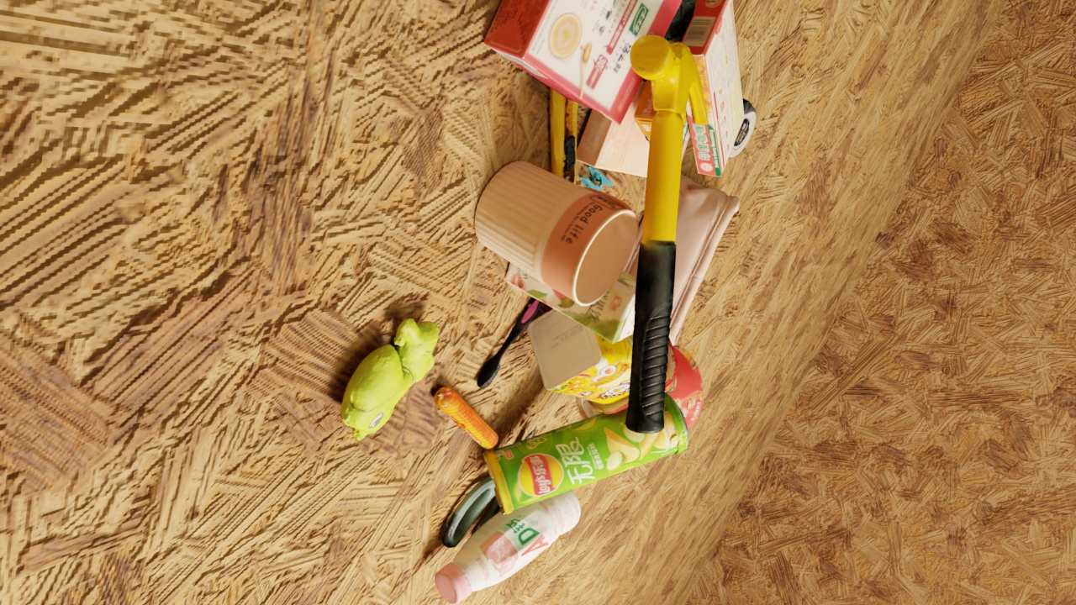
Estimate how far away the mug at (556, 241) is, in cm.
62.6
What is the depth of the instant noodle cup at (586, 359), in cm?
79.3
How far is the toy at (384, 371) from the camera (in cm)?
59.9
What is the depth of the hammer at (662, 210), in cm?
60.3
